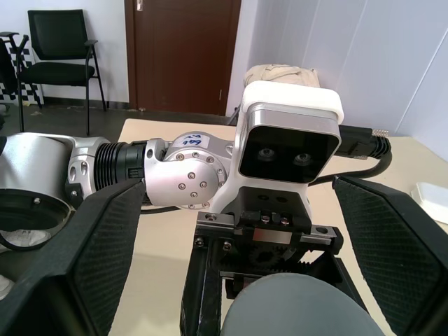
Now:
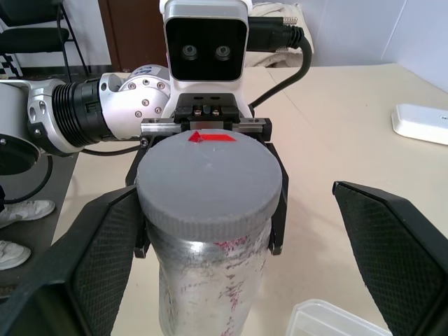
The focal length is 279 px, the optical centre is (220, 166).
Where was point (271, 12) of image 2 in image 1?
[289, 74]
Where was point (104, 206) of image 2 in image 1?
on the gripper
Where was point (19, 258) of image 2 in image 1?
[2, 294]
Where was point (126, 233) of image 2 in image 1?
on the gripper
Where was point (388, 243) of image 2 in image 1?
on the gripper
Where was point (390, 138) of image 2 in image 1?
hidden
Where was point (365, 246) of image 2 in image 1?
on the gripper
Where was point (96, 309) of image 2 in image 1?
on the gripper
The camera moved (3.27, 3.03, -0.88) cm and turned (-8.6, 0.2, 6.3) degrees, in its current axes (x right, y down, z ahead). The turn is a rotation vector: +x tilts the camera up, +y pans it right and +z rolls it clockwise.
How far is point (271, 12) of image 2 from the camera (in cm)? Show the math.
Same point in image 1: (289, 74)
Lens distortion: small
Corrected for the turn = (289, 74) rotated by (8.6, -0.2, -6.3) degrees = (279, 17)
Shift in x = 279 - 271 = 8 px, too small to triangulate
Depth ~ 115.6 cm
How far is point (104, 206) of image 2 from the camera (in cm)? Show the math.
Same point in image 1: it moves with the camera, so can't triangulate
Depth ~ 7.2 cm
